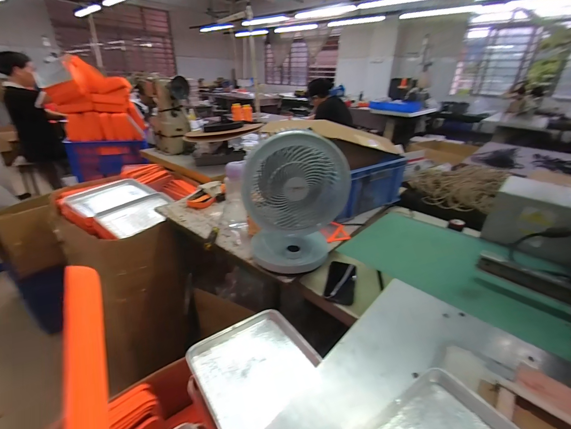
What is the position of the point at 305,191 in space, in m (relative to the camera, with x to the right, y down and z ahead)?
(0.041, -0.049, 0.569)

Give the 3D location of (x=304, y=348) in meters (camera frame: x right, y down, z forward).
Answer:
(0.033, 0.233, 0.474)

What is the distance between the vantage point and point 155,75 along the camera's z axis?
143.6 centimetres

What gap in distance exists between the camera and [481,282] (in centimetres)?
54.9

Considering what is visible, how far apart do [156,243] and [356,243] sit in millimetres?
642

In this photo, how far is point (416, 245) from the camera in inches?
25.33

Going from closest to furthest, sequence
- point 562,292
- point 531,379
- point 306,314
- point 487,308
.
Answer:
point 531,379
point 562,292
point 487,308
point 306,314

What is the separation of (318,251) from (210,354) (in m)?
0.319

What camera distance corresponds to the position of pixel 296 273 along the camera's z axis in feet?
2.095

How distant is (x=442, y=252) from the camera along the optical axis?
1.991 feet

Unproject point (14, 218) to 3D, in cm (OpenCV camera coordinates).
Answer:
(-107.2, 1.7, 108.3)

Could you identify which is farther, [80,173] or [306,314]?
[80,173]

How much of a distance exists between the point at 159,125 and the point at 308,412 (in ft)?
5.073

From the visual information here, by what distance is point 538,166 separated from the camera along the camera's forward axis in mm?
1494

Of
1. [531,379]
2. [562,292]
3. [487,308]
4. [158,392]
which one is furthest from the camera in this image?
[158,392]

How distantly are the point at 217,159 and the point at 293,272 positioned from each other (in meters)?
0.909

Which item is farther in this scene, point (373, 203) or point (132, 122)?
point (132, 122)

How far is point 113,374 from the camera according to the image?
998mm

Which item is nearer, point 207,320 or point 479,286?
point 479,286

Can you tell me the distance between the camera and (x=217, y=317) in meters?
1.061

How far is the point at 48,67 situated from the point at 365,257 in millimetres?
1955

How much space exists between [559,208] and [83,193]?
1.361 m

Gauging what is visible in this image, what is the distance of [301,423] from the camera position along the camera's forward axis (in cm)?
32.5
